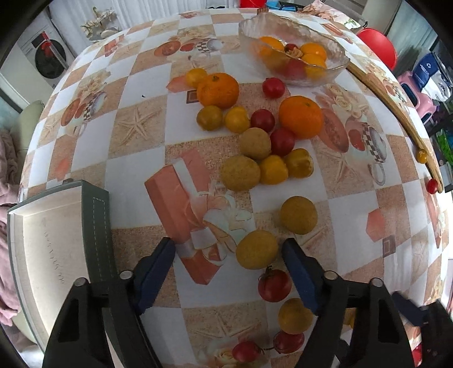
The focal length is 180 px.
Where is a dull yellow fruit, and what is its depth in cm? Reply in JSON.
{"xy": [257, 250], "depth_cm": 10.0}
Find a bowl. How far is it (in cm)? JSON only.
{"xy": [293, 70], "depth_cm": 12.2}
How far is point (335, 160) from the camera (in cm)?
13.4
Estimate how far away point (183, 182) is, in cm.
13.1
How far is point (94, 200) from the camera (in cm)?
10.3
